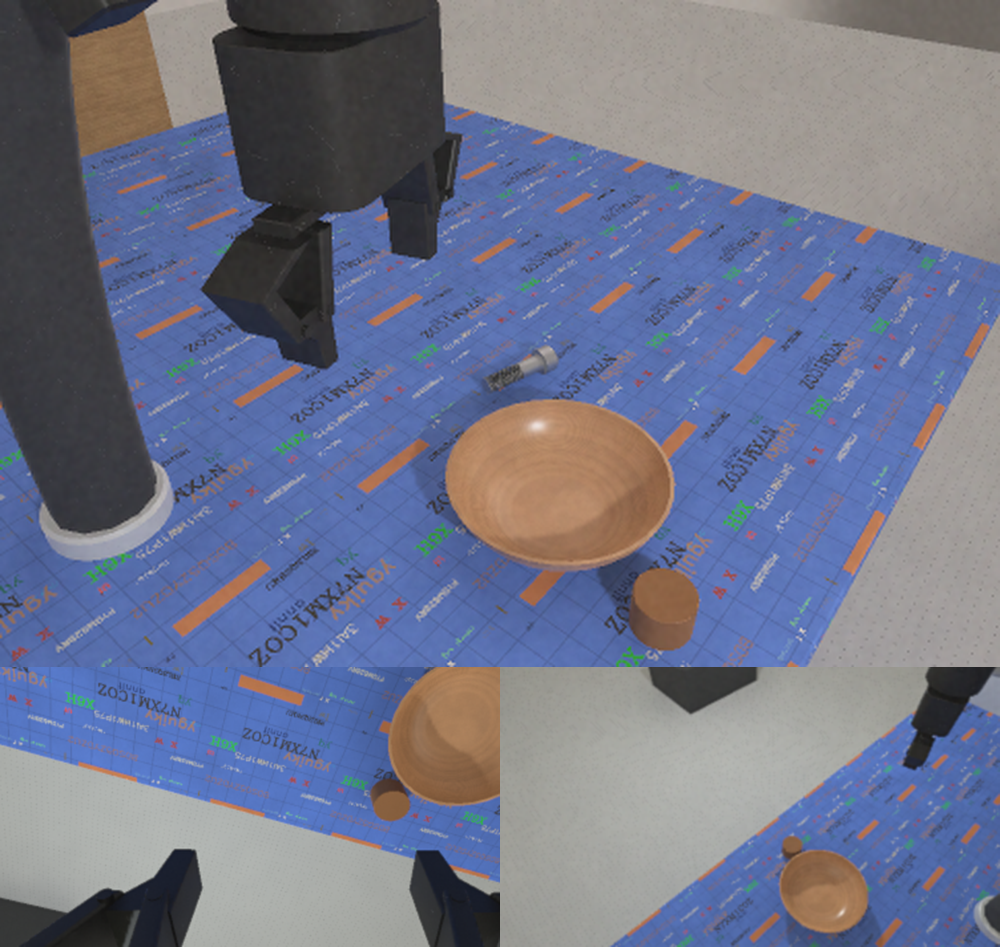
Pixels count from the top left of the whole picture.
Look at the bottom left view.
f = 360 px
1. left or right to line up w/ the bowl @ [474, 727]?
Right
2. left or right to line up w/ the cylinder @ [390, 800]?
Right
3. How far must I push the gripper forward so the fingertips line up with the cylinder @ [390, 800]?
25.2 cm
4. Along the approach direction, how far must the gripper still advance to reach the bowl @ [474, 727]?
27.6 cm
